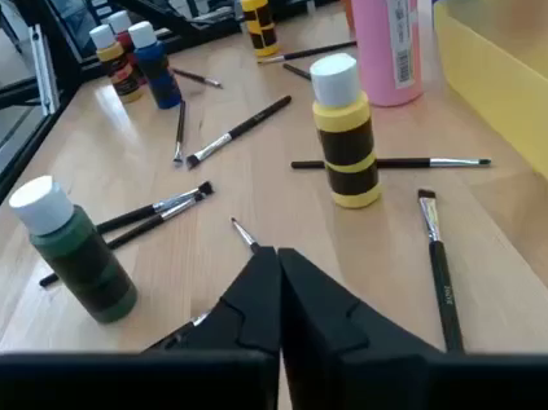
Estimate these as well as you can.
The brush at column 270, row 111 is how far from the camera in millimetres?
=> 427 millimeters.
